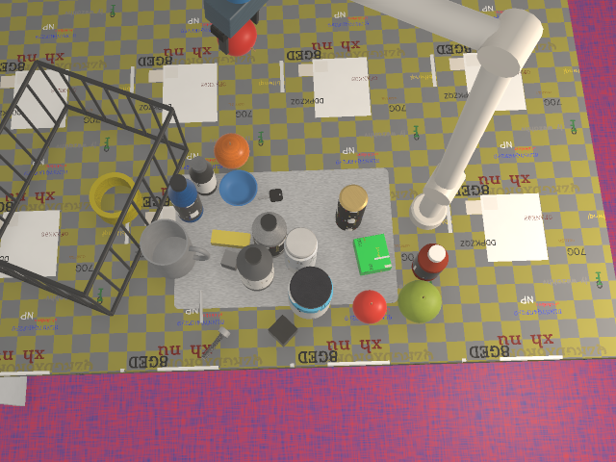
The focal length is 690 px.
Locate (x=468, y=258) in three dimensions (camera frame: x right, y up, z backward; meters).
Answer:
(0.316, -0.054, -1.388)

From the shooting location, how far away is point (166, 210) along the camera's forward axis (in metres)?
1.402

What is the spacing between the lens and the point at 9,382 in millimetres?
2041

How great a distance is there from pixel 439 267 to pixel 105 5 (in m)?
0.938

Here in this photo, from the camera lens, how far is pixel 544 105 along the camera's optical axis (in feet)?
4.879

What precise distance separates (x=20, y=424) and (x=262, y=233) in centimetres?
134.6

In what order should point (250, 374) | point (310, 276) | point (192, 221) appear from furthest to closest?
1. point (250, 374)
2. point (192, 221)
3. point (310, 276)

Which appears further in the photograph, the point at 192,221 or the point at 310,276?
the point at 192,221

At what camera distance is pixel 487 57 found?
82.2 centimetres

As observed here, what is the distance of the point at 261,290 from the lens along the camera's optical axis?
1.355m

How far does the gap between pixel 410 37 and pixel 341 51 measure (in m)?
0.156

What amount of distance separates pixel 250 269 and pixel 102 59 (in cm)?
62.1

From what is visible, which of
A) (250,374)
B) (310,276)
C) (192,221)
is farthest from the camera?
(250,374)

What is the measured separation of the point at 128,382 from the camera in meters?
2.189

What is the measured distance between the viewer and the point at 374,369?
2.221m

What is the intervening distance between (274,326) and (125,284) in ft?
1.015

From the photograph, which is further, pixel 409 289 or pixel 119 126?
pixel 119 126

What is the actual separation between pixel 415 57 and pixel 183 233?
63.5 centimetres

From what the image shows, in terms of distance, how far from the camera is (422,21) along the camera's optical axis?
0.842 meters

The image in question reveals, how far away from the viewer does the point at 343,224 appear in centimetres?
136.2

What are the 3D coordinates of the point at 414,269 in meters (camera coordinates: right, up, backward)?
(0.206, -0.076, -1.358)

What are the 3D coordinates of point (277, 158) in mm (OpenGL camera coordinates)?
(-63, 151, -1440)
